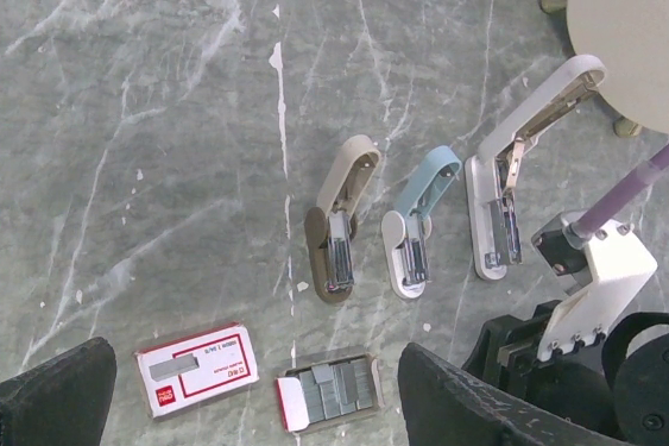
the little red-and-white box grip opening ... 3.8 centimetres
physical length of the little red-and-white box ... 6.6 centimetres
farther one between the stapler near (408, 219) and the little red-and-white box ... the stapler
